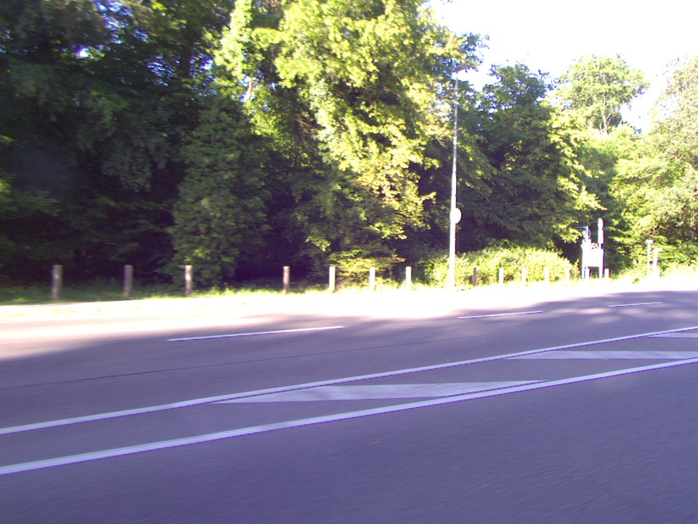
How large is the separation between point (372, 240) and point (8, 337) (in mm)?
14080

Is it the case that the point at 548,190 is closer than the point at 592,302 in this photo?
No

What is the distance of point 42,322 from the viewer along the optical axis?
8753mm

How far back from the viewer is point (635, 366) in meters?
6.50

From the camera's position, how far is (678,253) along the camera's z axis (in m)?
37.5

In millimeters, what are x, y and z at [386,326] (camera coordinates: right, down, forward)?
(707, 1141, 9129)

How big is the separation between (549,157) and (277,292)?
24.5 m

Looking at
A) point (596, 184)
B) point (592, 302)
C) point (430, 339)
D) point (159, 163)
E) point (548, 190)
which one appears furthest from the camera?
point (596, 184)

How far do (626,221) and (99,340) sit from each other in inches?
1533

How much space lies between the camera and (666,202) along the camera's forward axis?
3216 centimetres

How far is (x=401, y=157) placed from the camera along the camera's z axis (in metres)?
17.8

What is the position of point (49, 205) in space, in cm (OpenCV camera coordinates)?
(-1000, -183, 1712)

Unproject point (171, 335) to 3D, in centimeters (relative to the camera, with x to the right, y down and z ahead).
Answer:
(-276, 110, 793)

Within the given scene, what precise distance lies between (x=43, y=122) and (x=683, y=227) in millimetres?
42163

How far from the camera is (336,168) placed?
800 inches

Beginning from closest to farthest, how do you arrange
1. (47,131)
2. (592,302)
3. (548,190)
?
(592,302)
(47,131)
(548,190)

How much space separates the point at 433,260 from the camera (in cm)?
2195

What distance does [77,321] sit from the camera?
351 inches

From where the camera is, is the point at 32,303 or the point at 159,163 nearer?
the point at 32,303

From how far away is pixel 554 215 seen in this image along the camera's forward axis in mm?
31437

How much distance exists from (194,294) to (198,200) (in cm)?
296

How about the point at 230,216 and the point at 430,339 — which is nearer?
the point at 430,339

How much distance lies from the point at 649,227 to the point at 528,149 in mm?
14543
